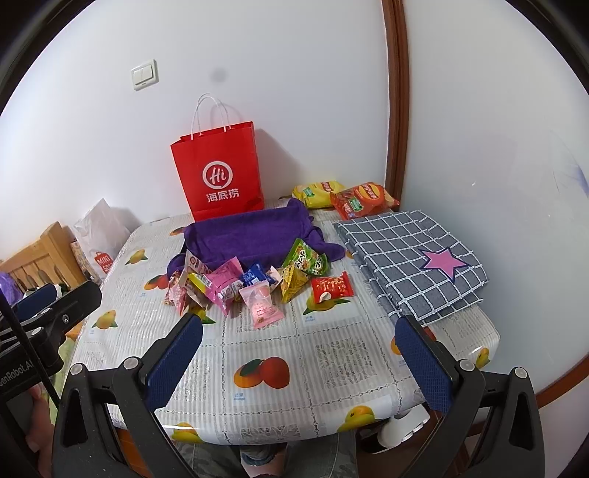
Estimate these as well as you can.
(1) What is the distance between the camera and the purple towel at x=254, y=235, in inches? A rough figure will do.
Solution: 23 in
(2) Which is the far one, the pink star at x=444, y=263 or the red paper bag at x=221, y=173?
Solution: the red paper bag
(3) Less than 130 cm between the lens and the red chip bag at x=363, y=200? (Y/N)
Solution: Y
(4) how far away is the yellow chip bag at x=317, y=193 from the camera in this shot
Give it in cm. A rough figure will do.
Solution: 67 cm
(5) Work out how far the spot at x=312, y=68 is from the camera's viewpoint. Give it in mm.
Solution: 523 mm
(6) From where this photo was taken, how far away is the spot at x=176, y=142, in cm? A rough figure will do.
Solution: 50 cm
